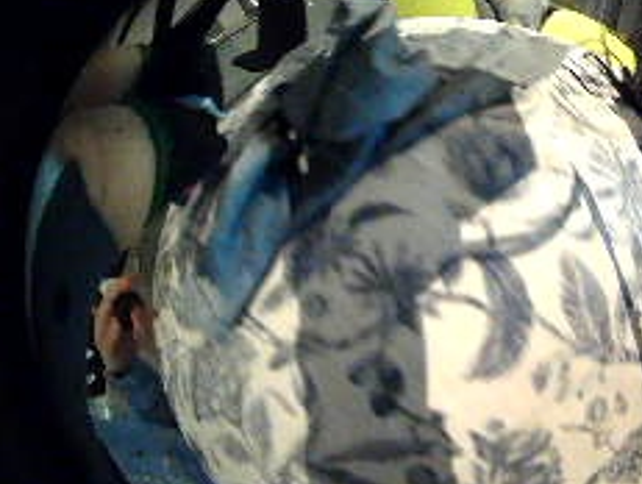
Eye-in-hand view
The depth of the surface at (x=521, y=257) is 9.5 centimetres.
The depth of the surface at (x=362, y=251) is 15.2 centimetres.
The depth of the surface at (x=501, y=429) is 6.6 centimetres.
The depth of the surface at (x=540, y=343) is 7.3 centimetres.
